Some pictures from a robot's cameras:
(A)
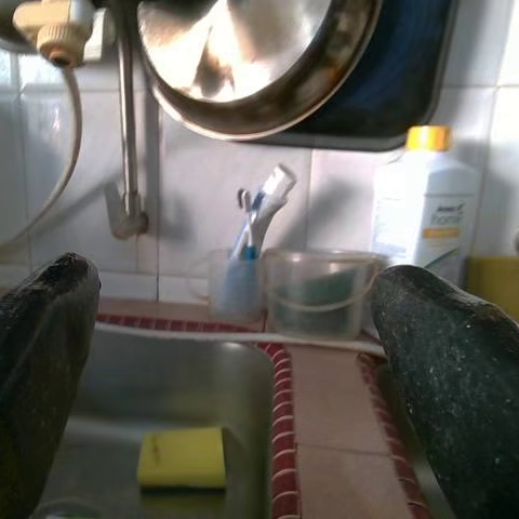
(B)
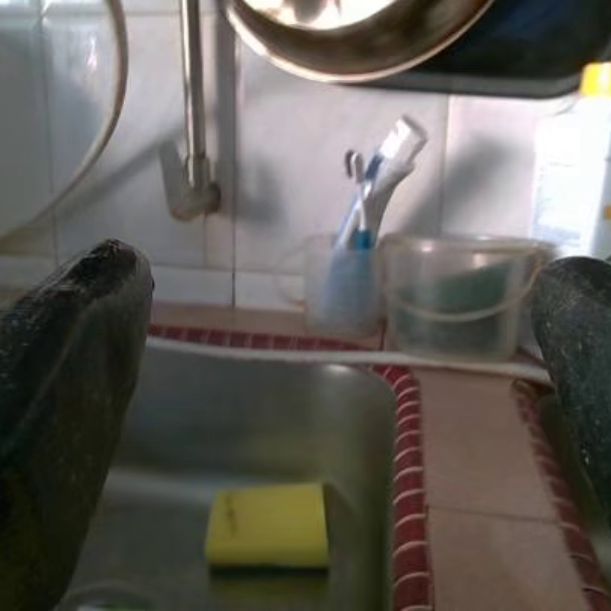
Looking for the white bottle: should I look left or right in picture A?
right
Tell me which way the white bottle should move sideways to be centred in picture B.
left
